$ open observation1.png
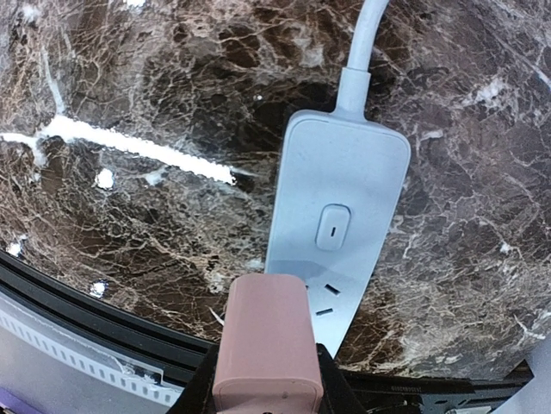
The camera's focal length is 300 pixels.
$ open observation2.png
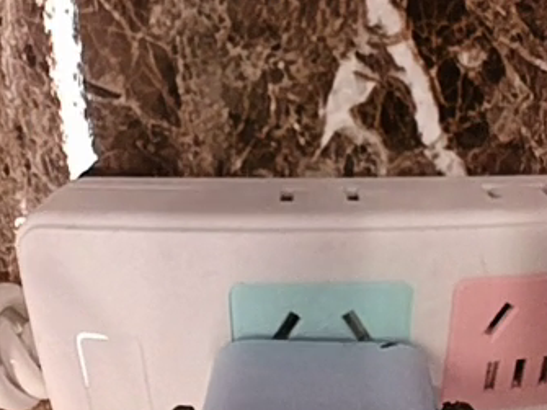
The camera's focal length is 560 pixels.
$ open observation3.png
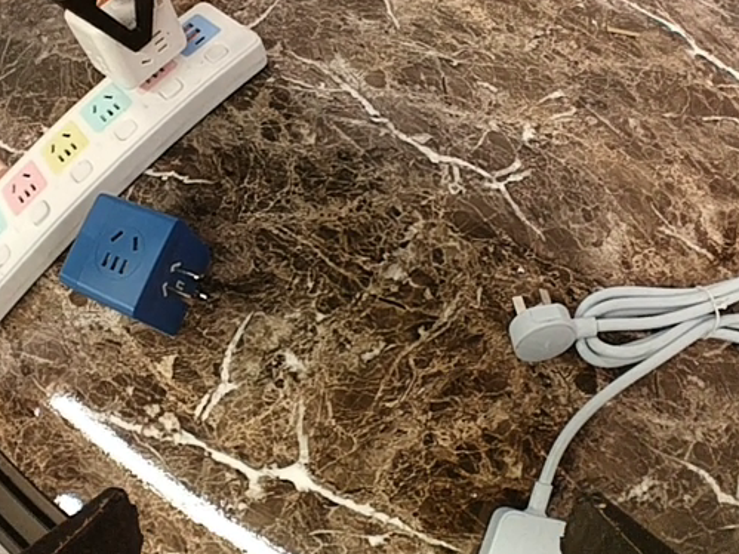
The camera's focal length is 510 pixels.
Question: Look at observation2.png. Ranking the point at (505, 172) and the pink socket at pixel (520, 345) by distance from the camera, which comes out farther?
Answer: The point at (505, 172)

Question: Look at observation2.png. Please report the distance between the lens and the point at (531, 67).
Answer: 11.6 centimetres

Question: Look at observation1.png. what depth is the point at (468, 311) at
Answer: 16.0 centimetres

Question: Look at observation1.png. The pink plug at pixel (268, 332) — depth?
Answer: 7.3 centimetres

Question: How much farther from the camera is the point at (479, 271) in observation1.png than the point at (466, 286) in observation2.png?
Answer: 4.5 centimetres

